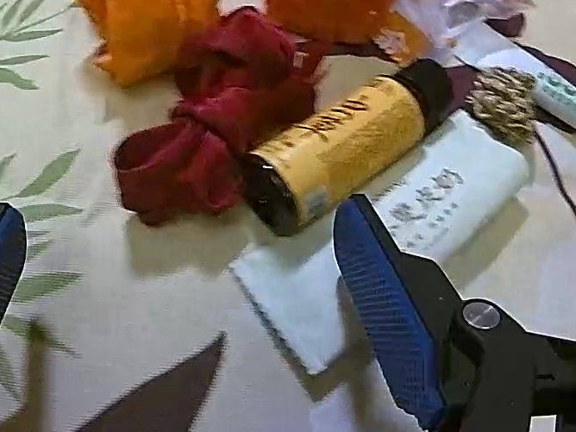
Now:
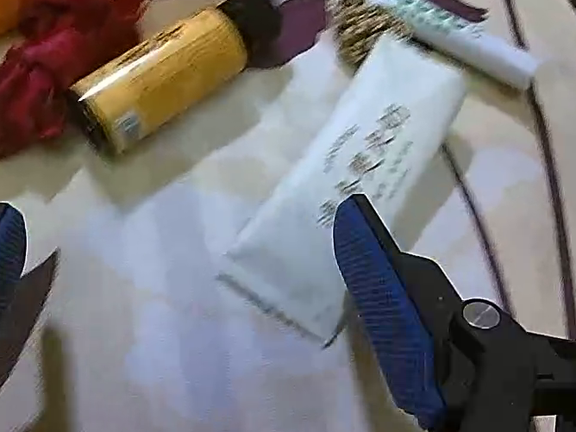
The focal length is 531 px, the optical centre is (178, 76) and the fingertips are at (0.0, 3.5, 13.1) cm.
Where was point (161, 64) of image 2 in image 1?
[351, 138]
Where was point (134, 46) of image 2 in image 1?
[318, 113]
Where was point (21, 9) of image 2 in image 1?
[180, 56]
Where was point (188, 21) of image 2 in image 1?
[370, 90]
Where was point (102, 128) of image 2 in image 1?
[292, 205]
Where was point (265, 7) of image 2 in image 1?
[442, 81]
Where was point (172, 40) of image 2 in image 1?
[359, 111]
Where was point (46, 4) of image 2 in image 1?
[216, 55]
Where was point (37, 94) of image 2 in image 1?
[212, 159]
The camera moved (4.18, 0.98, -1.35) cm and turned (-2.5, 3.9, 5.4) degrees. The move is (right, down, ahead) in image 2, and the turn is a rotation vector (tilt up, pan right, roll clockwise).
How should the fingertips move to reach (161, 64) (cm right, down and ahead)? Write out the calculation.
In image 1: (351, 138)
Lens distortion: small
Corrected for the turn = (351, 138) rotated by (2.5, -3.9, -5.4) degrees = (315, 99)
Parallax in x = 315 - 161 = 154 px
Pixels from centre = 315 - 178 = 137 px
Depth = (focal length * move right - pixels from centre * move ahead) / parallax = (531 * 4.18 - 137 * (-1.35)) / 154 = (2219.58 - (-184.95)) / 154 = 2404.53 / 154 = 15.6 cm
Right of the camera = (x - centre x) * depth / focal length = (161 - 178) * 15.6 / 531 = -0.5 cm
Down from the camera = (y - centre y) * depth / focal length = (64 - 76) * 15.6 / 531 = -0.4 cm
From the fingertips = (right, down, depth) - fingertips = (-0.5, -0.4, 15.6) - (0.0, 3.5, 13.1) = (-0.5, -3.9, 2.5) cm
Between the fingers? no
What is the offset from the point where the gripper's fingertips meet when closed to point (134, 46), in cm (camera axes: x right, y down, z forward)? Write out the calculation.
In image 1: (318, 113)
Lens distortion: small
Corrected for the turn = (318, 113) rotated by (2.5, -3.9, -5.4) degrees = (282, 78)
Parallax in x = 282 - 134 = 148 px
Pixels from centre = 282 - 178 = 104 px
Depth = (focal length * move right - pixels from centre * move ahead) / parallax = (531 * 4.18 - 104 * (-1.35)) / 148 = (2219.58 - (-140.4)) / 148 = 2359.98 / 148 = 15.9 cm
Right of the camera = (x - centre x) * depth / focal length = (134 - 178) * 15.9 / 531 = -1.3 cm
Down from the camera = (y - centre y) * depth / focal length = (46 - 76) * 15.9 / 531 = -0.9 cm
From the fingertips = (right, down, depth) - fingertips = (-1.3, -0.9, 15.9) - (0.0, 3.5, 13.1) = (-1.3, -4.4, 2.8) cm
Between the fingers? no
